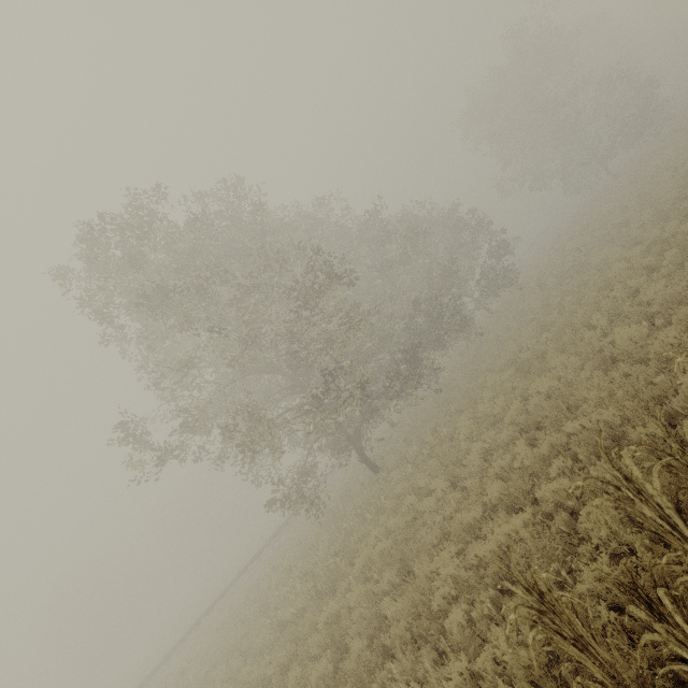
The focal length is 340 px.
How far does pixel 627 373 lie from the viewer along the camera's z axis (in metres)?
7.38

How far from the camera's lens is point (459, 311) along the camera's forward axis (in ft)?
65.3

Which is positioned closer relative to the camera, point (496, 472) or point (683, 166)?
point (496, 472)

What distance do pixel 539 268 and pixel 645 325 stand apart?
25.1 m

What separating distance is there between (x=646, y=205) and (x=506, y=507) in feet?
58.0

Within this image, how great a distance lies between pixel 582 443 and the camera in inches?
251

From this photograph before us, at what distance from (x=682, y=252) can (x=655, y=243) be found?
3.00 m

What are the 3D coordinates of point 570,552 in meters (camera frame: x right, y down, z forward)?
(3.37, 3.10, 5.13)

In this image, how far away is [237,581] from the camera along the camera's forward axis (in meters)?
25.6

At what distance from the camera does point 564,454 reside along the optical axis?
23.1ft

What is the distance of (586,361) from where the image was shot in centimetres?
936

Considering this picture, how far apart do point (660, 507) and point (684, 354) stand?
1840 millimetres

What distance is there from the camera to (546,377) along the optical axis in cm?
988

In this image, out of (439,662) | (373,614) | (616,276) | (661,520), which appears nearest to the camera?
(661,520)

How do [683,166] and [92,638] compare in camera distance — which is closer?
[683,166]

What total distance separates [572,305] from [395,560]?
37.6 ft

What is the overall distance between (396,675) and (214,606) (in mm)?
25197

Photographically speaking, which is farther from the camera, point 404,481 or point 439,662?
point 404,481

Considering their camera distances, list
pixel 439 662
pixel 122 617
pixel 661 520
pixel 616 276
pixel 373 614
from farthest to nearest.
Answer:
pixel 122 617 → pixel 616 276 → pixel 373 614 → pixel 439 662 → pixel 661 520

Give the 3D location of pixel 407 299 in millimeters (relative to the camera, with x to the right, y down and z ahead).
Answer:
(4207, -2934, 22625)
